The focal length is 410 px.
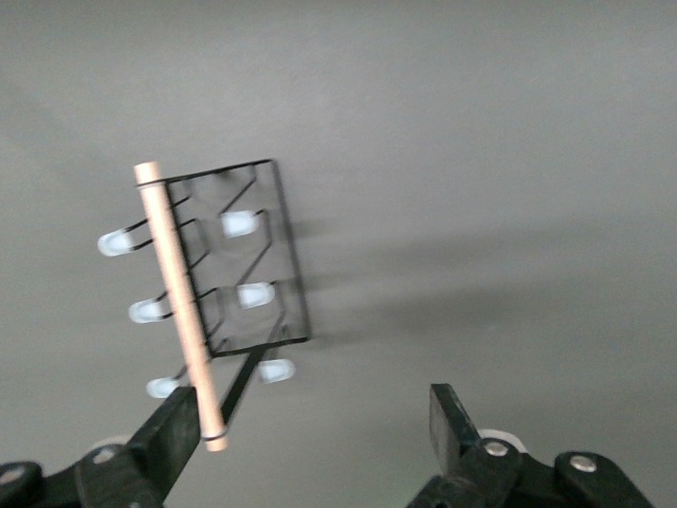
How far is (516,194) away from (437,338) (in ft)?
0.645

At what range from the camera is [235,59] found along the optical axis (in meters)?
0.443

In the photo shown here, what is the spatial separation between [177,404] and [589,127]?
19.53 inches

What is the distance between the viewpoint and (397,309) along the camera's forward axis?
50.5 centimetres

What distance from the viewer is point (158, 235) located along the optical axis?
0.297m

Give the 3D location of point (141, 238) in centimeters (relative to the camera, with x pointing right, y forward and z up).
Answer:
(-24.1, 49.0, 2.4)

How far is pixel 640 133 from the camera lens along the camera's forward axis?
0.452 meters

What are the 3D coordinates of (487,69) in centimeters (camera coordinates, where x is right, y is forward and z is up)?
(15.7, 44.0, 20.5)

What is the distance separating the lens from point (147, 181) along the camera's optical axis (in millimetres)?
289

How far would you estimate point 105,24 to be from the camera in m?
0.438

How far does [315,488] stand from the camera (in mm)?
570

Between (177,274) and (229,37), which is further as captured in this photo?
(229,37)

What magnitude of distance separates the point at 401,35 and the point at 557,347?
414 mm

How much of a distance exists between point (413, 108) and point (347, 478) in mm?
490

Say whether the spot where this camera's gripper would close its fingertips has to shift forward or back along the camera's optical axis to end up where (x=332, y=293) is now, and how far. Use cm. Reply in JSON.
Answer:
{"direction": "forward", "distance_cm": 33.8}

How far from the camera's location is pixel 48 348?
0.526m

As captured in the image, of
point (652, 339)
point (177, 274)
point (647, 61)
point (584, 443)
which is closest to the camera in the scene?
point (177, 274)

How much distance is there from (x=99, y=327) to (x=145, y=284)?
0.288 ft

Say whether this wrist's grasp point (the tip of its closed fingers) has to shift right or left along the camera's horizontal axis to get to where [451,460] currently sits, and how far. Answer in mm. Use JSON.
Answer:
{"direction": "right", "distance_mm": 43}

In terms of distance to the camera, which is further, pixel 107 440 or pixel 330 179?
pixel 107 440

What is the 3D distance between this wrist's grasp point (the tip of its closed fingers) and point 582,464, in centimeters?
9.7

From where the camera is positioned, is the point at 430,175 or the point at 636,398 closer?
the point at 430,175

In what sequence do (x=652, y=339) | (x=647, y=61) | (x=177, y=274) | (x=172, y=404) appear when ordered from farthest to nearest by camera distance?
(x=652, y=339)
(x=647, y=61)
(x=177, y=274)
(x=172, y=404)

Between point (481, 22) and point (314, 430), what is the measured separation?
0.527m

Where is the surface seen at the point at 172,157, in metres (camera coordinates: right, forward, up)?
(-0.194, 0.468, 0.116)

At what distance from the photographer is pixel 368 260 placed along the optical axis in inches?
19.35

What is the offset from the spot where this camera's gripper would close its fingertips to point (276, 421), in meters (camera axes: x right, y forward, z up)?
(-0.077, 0.382, -0.156)
